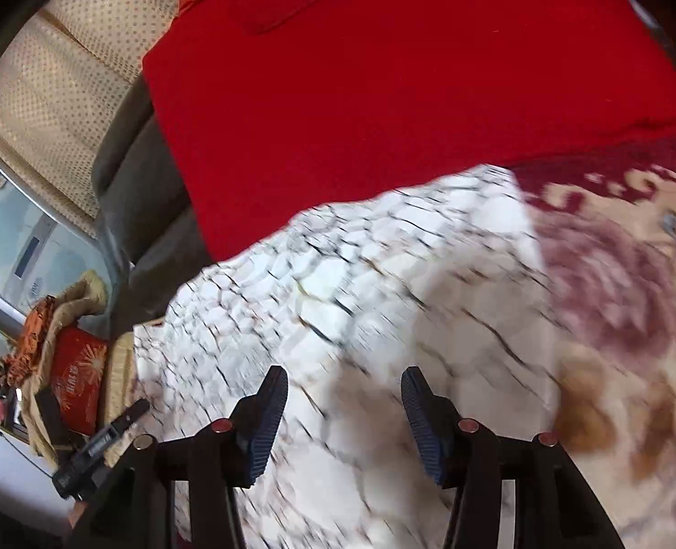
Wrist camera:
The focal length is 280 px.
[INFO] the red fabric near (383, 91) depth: 28.3 cm.
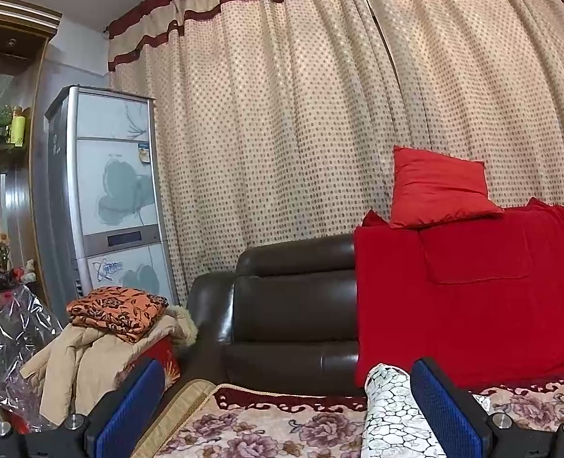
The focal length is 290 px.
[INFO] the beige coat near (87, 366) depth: 54.0 cm.
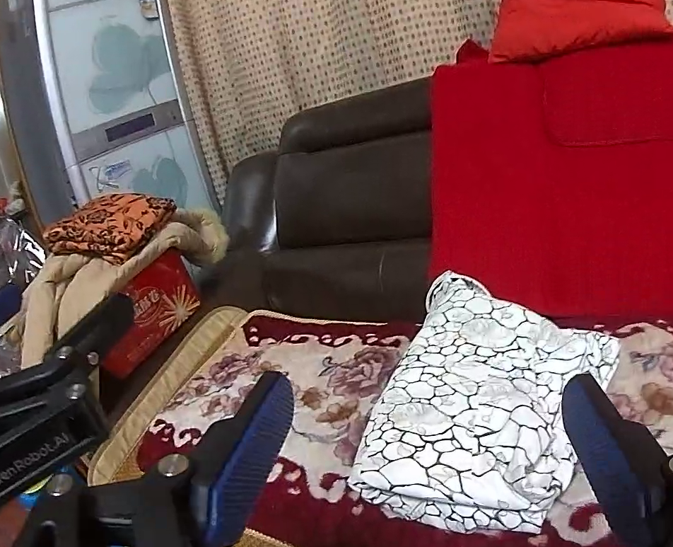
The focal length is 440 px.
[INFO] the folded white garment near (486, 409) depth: 45.2 cm.
